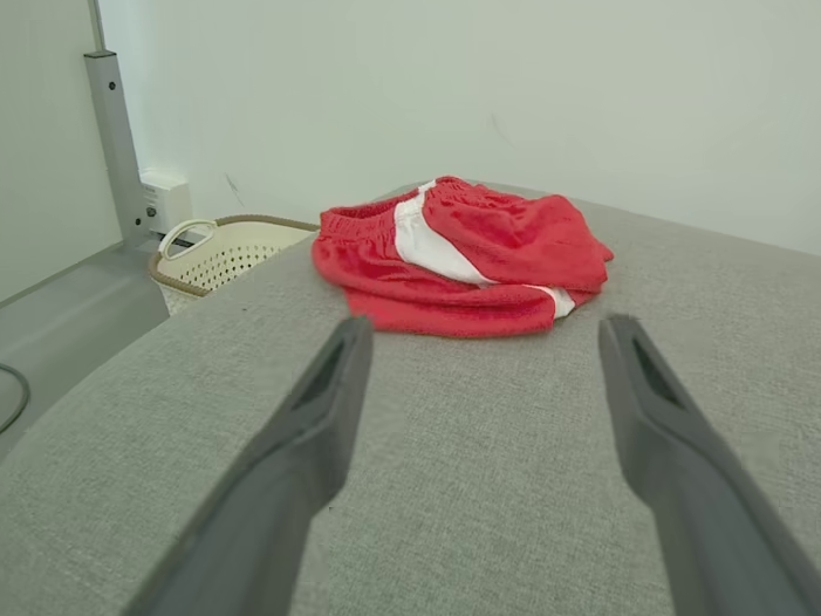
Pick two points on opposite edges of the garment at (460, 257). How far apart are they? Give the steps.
Actual size ~ 18.7 cm
Endpoints: (314, 243), (606, 272)
Apparent size = sqrt((606 - 314)**2 + (272 - 243)**2) = 293 px
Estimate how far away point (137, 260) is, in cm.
100.4
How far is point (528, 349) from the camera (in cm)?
31.4
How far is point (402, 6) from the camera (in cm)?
70.1
